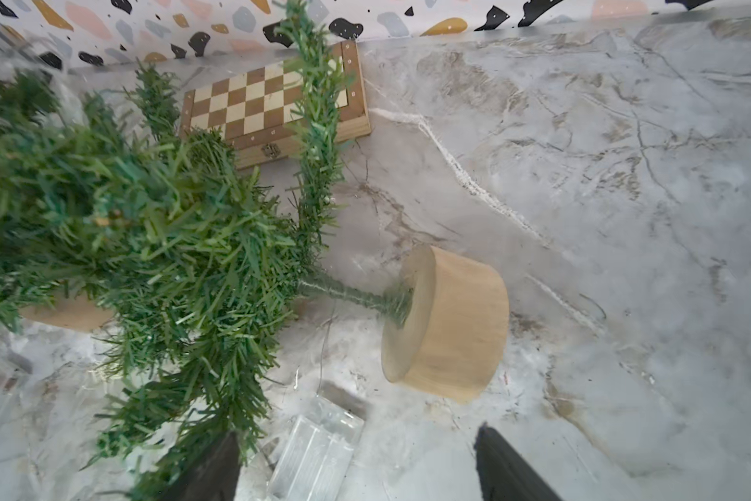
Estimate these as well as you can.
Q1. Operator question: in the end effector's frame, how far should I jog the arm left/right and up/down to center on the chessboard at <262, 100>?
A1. left by 12.0 cm; up by 7.6 cm

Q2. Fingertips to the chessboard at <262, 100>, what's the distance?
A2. 40.0 cm

